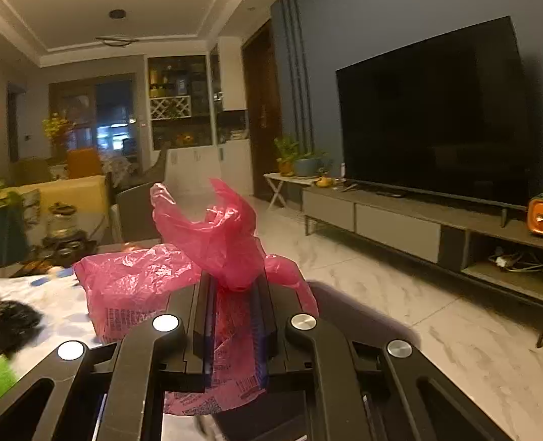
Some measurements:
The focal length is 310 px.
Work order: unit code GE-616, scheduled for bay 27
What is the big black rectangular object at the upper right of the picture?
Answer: It is a large flat-screen television.
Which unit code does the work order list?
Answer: The work order lists unit code GE-616.
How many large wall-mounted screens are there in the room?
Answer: Just one
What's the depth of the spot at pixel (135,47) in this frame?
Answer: 413cm
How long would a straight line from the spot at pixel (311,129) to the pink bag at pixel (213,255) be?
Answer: 296cm
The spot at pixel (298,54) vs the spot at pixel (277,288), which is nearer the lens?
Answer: the spot at pixel (277,288)
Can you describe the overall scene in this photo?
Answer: This is an indoor living space with grey walls, shiny light floor tiles and a long low cabinet along the right side. Dark gripper fingers in the foreground are at a crumpled pink plastic item, beside a table with a light covering. Shelving with glass doors, a brown door and some potted plants can be seen further back.
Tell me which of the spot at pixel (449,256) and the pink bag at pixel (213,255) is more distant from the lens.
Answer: the spot at pixel (449,256)
